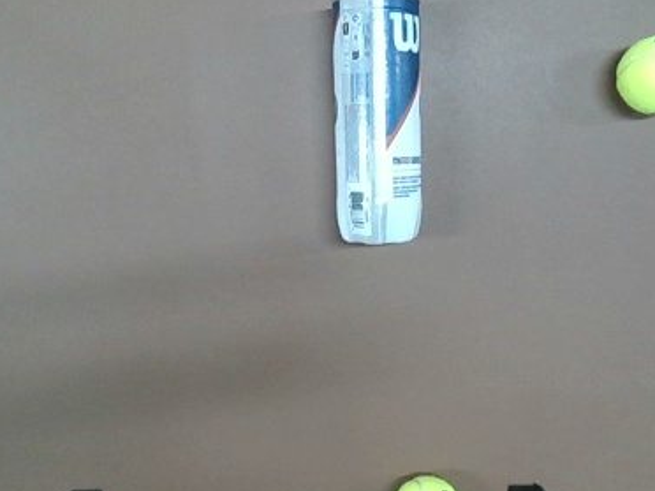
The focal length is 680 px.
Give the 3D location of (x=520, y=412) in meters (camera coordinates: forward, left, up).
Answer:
(0.661, -0.189, -0.164)

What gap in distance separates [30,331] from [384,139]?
39.0cm

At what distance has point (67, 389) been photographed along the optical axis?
67.5 cm

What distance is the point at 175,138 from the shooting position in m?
0.636

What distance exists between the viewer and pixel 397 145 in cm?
56.4

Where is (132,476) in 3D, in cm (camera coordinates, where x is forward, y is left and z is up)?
(68.5, 19.4, -23.1)

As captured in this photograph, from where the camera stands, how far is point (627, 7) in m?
0.602

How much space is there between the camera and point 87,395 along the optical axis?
675 mm

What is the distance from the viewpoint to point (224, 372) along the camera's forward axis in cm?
66.7

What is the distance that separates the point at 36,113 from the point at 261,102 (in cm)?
20.9

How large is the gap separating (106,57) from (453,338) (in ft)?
1.365

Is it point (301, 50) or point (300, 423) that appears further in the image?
point (300, 423)

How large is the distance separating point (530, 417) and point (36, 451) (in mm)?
492

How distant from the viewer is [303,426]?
0.671 meters

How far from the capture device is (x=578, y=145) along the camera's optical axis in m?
0.622

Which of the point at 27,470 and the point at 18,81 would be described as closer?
the point at 18,81

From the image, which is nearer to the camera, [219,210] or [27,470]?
[219,210]

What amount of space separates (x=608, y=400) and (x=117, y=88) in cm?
55.4

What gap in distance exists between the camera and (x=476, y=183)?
0.633 meters

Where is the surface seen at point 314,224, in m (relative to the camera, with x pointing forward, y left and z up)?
(0.644, 0.012, 0.020)

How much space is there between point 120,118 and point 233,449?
1.104 feet
